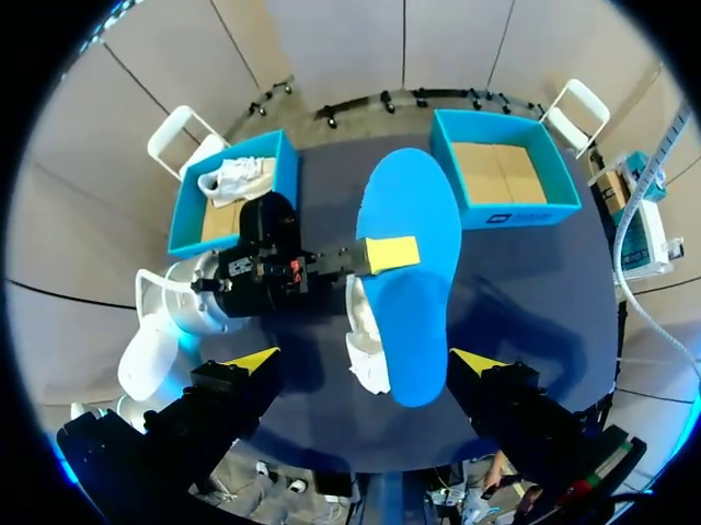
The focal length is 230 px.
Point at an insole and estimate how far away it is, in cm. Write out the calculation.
Location: (408, 199)
Edge pixels: (362, 284), (453, 271)
Apparent size = √((453 - 362)² + (284 - 271)²) = 92 px
Actual size ≈ 7.5 cm
Distance from the camera = focal length · actual size / apparent size = 230 · 7.5 / 92 = 18.8 cm
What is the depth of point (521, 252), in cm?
52.7
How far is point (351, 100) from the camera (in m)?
1.51
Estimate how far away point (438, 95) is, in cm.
159.5
